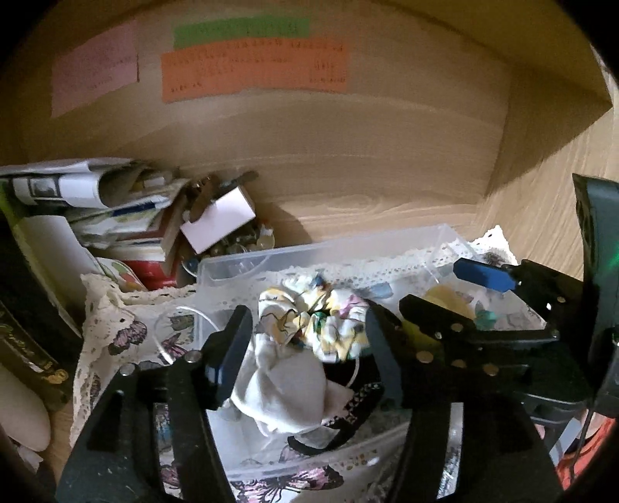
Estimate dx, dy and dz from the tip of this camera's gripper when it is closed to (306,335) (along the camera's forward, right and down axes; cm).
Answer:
(1.3, -0.2, 1.9)

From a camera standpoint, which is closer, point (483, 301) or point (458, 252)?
point (458, 252)

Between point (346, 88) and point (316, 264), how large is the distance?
0.677 feet

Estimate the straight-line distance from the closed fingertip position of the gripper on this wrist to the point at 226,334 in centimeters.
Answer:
5.1

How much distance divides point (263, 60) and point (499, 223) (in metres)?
0.463

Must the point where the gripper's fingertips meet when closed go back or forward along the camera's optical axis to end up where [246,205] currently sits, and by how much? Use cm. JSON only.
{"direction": "forward", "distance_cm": 8.7}

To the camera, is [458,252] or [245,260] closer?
[245,260]

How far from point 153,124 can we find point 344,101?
220 millimetres

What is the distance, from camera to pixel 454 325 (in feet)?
0.334

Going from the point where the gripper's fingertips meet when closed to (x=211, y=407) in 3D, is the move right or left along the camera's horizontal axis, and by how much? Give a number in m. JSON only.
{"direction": "left", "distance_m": 0.035}

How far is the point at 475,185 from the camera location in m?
0.352

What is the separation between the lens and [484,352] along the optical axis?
82mm

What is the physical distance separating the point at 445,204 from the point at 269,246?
0.316 metres

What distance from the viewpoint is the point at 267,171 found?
27.1 cm

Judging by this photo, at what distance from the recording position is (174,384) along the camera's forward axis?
0.197 ft

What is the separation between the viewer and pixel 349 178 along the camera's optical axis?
302 mm

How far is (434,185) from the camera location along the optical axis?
0.337m

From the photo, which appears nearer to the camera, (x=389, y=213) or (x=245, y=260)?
(x=245, y=260)

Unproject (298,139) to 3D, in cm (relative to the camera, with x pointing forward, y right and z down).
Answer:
(25.4, -1.2, -12.9)

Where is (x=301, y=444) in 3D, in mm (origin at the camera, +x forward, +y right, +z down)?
(126, -5, 135)

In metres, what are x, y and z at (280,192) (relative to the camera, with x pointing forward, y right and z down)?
(0.293, -0.036, -0.073)

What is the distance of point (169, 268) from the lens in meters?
0.204

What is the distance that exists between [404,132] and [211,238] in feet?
0.896

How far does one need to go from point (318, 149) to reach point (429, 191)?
0.199 metres

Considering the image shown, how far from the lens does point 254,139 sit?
0.243m
